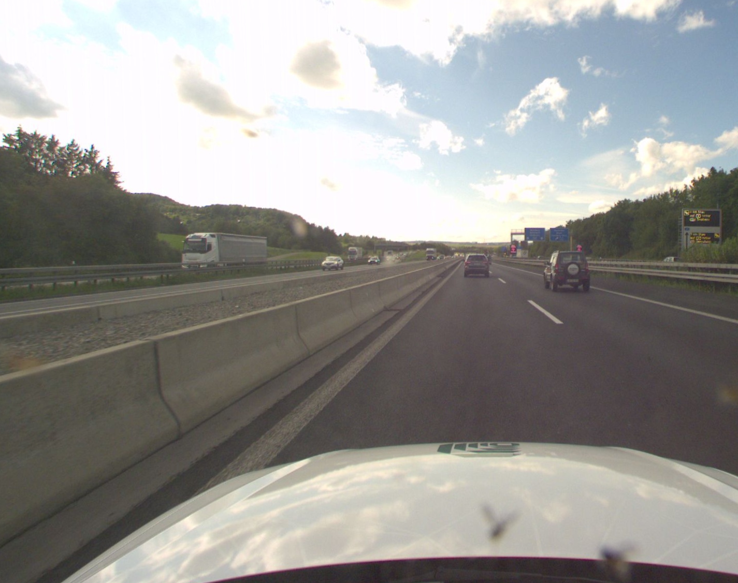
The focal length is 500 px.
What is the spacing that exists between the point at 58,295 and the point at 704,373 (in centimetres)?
2814

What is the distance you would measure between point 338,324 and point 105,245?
5411cm

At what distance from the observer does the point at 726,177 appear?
2264 inches

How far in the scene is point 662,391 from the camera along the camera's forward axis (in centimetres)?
506

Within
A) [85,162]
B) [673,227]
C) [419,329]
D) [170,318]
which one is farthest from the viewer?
[85,162]

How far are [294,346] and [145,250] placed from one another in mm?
61861

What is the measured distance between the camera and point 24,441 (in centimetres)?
372

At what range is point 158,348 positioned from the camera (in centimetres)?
502

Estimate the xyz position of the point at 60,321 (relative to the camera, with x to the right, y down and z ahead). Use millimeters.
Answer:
(-3813, 343, 7489)

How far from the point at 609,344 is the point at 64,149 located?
3862 inches

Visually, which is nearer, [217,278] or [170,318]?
[170,318]

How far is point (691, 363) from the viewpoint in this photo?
628 cm

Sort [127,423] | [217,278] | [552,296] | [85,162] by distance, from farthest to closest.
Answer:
1. [85,162]
2. [217,278]
3. [552,296]
4. [127,423]

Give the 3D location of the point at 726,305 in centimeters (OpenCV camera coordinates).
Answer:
(1046, 47, 1298)

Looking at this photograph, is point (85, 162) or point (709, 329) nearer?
point (709, 329)

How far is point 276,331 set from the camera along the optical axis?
756 cm

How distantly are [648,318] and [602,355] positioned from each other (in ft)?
16.3

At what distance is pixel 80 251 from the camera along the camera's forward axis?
54577 mm

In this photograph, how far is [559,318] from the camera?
38.2 ft

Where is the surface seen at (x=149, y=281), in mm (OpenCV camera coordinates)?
(-13534, -787, 36177)

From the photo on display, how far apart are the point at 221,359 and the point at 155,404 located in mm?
1176

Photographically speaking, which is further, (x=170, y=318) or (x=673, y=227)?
(x=673, y=227)

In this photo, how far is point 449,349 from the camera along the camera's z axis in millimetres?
8277
